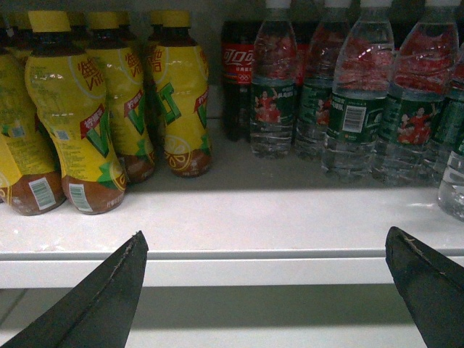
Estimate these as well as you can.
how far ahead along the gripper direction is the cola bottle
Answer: ~39.9 centimetres
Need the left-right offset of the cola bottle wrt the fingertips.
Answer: 0.9 centimetres to the left
